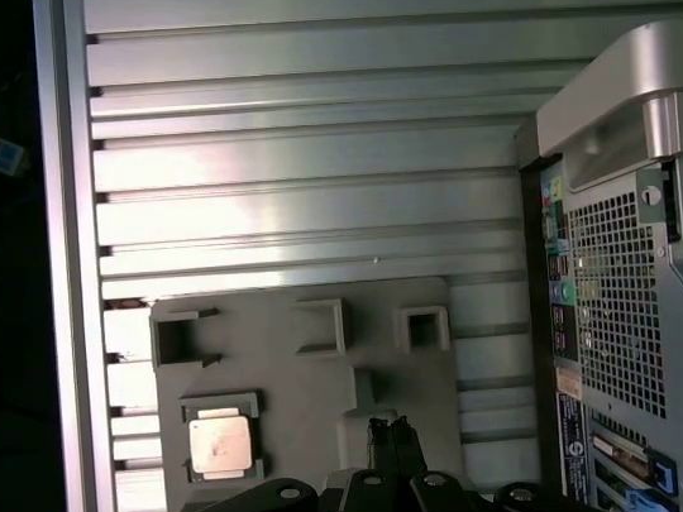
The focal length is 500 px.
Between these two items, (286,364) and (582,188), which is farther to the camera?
(286,364)

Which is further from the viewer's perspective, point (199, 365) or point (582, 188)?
point (199, 365)

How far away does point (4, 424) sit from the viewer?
1206mm

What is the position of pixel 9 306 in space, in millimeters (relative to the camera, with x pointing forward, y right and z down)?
(1214, -790, 121)

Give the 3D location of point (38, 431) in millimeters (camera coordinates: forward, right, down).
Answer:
(1202, -723, 421)

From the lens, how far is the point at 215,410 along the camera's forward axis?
0.352 meters

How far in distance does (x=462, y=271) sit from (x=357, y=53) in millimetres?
181

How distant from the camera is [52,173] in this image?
382mm

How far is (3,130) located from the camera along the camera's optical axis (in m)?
1.235

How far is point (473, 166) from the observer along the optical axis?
0.375 metres

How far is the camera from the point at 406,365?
364 millimetres

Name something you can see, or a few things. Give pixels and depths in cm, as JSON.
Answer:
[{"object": "cpu", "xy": [219, 446], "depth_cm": 34.9}, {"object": "open computer case", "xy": [620, 278], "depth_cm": 25.8}, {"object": "ribbed aluminium desk", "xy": [302, 154], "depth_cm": 37.9}, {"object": "grey fixture plate", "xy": [302, 368], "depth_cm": 36.5}]

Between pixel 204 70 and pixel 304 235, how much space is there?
0.145 m

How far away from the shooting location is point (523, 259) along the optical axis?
0.371 m

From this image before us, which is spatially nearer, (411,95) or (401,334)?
(401,334)

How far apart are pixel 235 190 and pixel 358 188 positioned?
91 mm

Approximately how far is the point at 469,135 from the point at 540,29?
0.098 metres

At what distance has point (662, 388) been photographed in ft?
0.749
